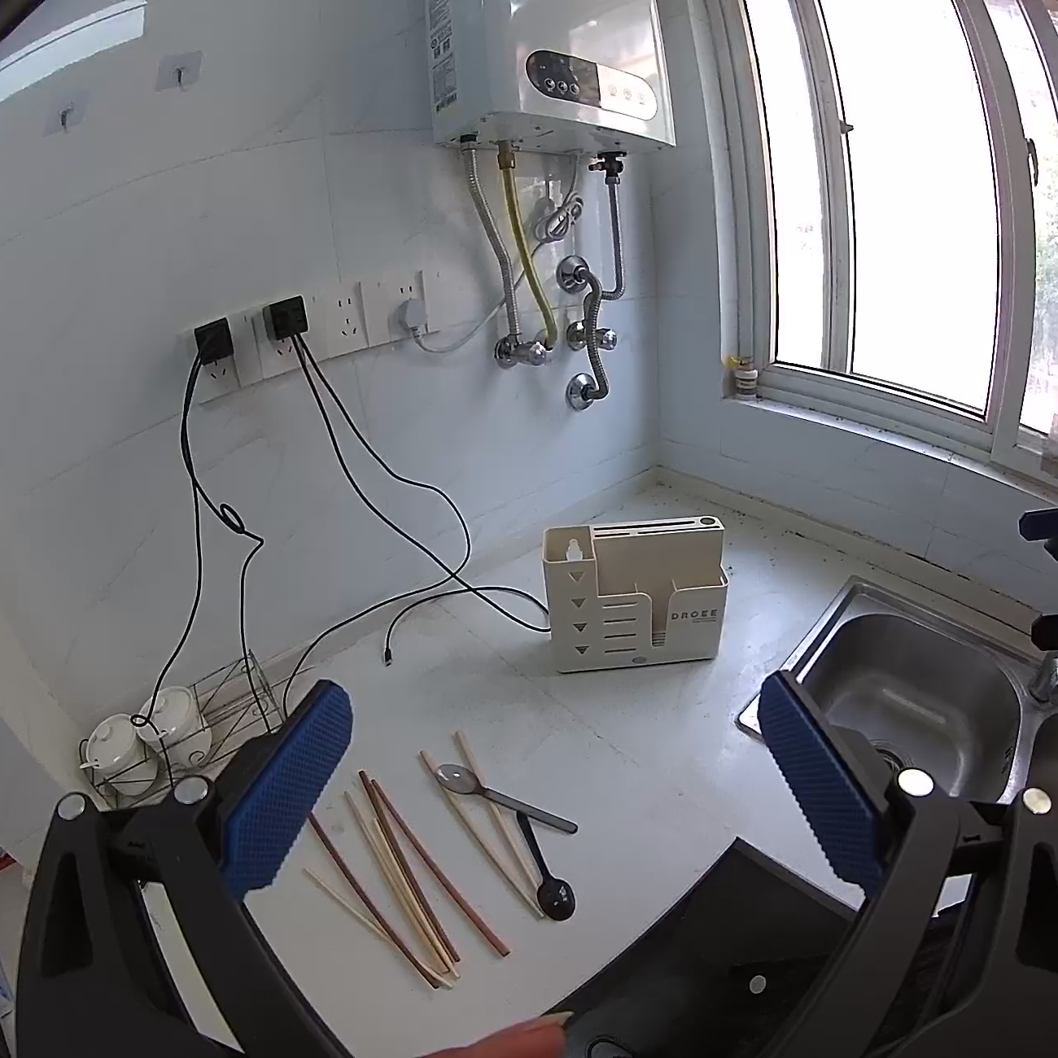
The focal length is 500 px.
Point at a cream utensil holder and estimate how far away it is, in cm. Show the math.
Position in the image: (634, 592)
Edges: (548, 600), (726, 587)
Size in pixels = √((726 − 548)² + (600 − 587)²) = 178 px
Real size ≈ 20.6 cm
Depth = focal length × real size ÷ size in pixels = 500 × 20.6 ÷ 178 = 57.9 cm
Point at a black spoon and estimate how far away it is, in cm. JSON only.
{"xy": [557, 902], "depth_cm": 36.4}
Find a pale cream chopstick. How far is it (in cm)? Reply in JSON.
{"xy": [498, 817], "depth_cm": 45.0}
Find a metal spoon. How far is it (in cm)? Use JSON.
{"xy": [452, 776], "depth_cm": 49.4}
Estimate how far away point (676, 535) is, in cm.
57.1
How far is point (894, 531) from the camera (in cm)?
70.9
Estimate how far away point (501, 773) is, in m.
0.501
